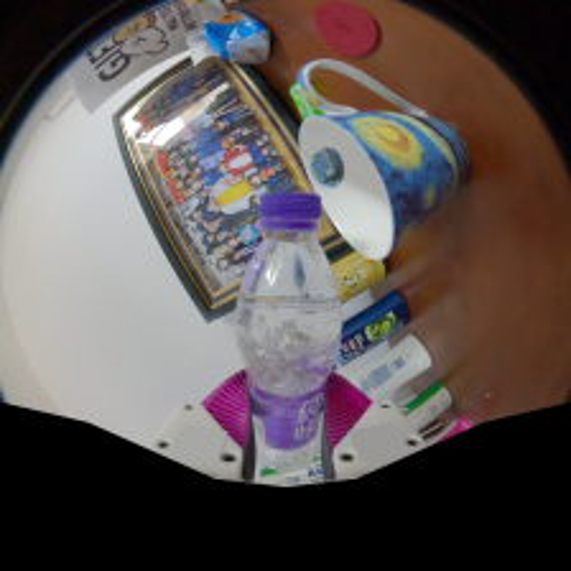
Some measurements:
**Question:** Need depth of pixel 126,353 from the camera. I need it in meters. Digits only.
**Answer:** 0.488

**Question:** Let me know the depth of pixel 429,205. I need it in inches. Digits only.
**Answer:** 3.7

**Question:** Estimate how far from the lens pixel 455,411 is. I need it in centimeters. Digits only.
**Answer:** 26.6

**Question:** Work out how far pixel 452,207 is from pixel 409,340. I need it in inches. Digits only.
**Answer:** 11.2

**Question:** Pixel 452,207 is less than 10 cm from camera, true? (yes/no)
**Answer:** no

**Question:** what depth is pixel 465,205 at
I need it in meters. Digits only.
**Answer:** 0.130

